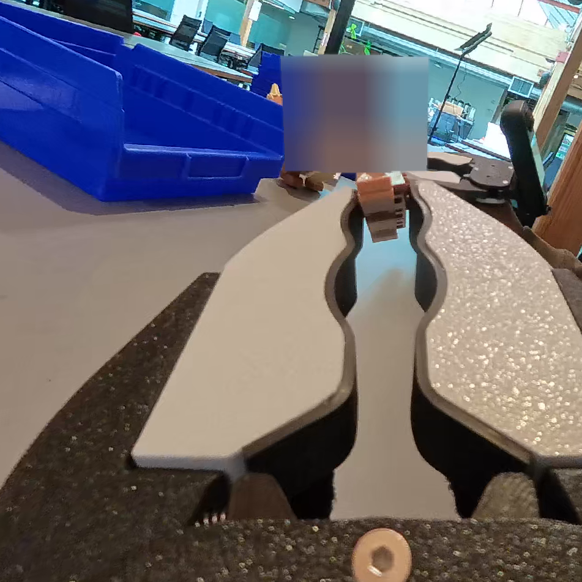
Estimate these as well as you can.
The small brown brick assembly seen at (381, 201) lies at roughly 119mm from the camera.
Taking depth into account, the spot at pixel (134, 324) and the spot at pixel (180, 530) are 230mm apart.
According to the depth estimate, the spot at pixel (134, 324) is 284mm from the camera.
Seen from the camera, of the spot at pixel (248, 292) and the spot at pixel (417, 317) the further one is the spot at pixel (417, 317).
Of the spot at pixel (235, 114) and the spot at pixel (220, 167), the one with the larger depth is the spot at pixel (235, 114).
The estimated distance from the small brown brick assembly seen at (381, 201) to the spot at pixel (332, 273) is 33mm.
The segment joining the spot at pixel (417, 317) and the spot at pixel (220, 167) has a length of 230mm.
